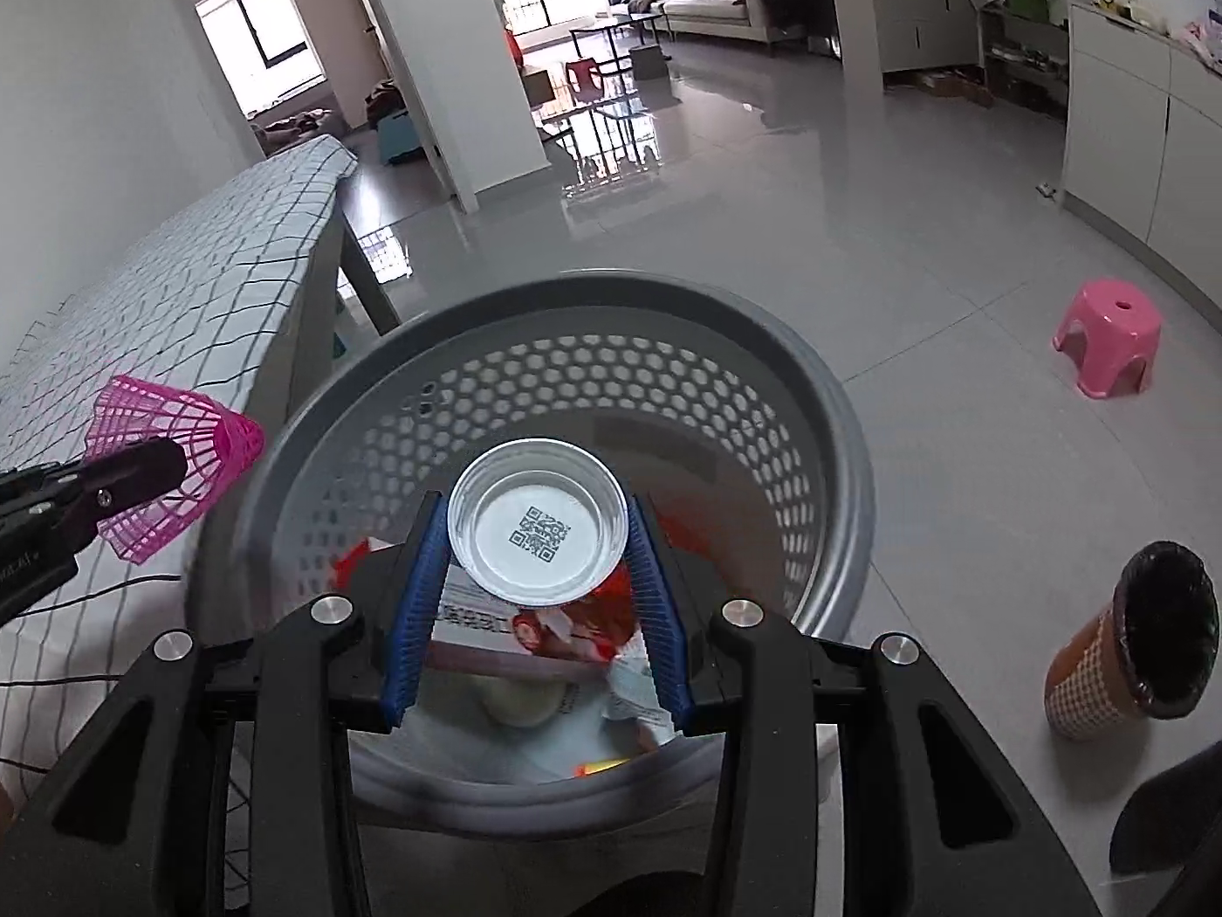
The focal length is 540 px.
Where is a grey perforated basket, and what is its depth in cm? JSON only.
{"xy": [617, 364], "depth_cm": 30.8}
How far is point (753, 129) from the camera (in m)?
2.268
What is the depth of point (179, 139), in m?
1.736
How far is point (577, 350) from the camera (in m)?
0.311
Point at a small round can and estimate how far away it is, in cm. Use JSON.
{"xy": [539, 518], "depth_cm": 12.4}
